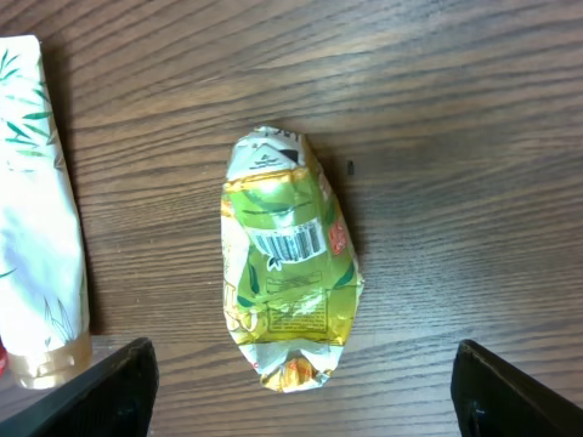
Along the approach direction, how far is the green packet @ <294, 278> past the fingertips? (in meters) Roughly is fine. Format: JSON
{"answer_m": 0.08}

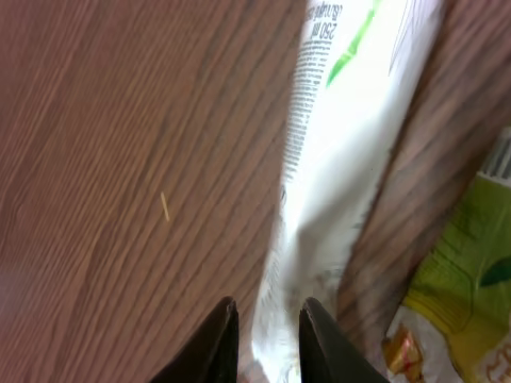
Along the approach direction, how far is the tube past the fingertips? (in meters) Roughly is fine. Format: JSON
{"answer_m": 0.07}

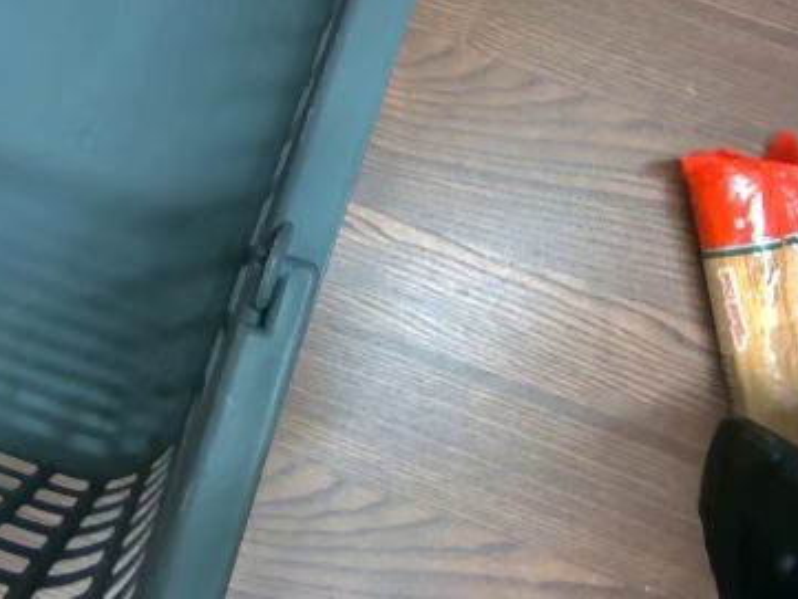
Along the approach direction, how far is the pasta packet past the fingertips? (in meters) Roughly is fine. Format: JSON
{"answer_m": 0.28}

